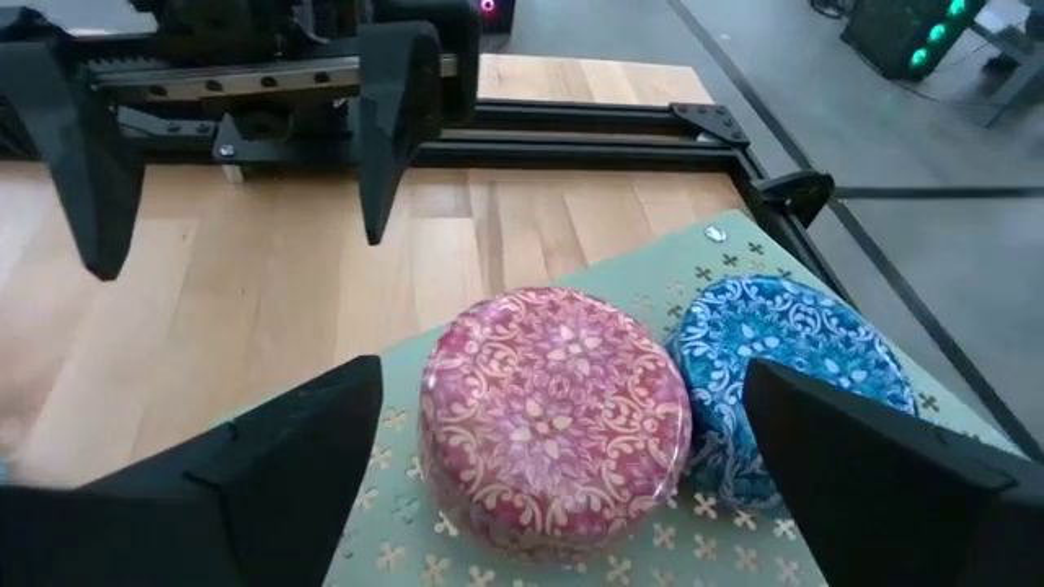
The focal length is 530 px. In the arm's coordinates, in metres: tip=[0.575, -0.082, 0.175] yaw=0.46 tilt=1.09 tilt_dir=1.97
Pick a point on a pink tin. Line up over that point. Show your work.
Pink tin: at (555, 406)
Going straight down, the gripper lands at: (564, 404)
Gap right in the image ~ -0.001 m
Gap up in the image ~ 0.000 m
Image right, in the arm's axes = (cos(yaw), sin(yaw)) = (cos(0.46), sin(0.46)) = (0.896, 0.444)
Image up, in the arm's axes = (-sin(yaw), cos(yaw)) = (-0.444, 0.896)
Move = gap right * image right + gap up * image up = -0.001 * (0.896, 0.444) + 0.000 * (-0.444, 0.896) = (-0.001, 0.000) m
Target = tip + move = (0.575, -0.082) + (-0.001, 0.000) = (0.574, -0.082) m
Distance to move = sqrt((-0.001)**2 + 0.000**2) = 0.001 m
Lined up before moving (within 0.02 m)? 0.001 < 0.02, so yes
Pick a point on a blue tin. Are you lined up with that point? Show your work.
Blue tin: at (795, 320)
Going straight down, the gripper lands at: (564, 404)
Gap right in the image ~ 0.068 m
Gap up in the image ~ 0.034 m
Image right, in the arm's axes = (cos(yaw), sin(yaw)) = (cos(0.46), sin(0.46)) = (0.896, 0.444)
Image up, in the arm's axes = (-sin(yaw), cos(yaw)) = (-0.444, 0.896)
Move = gap right * image right + gap up * image up = 0.068 * (0.896, 0.444) + 0.034 * (-0.444, 0.896) = (0.046, 0.061) m
Target = tip + move = (0.575, -0.082) + (0.046, 0.061) = (0.621, -0.021) m
Distance to move = sqrt(0.046**2 + 0.061**2) = 0.076 m
Lined up (within 0.02 m)? 0.076 >= 0.02, so no
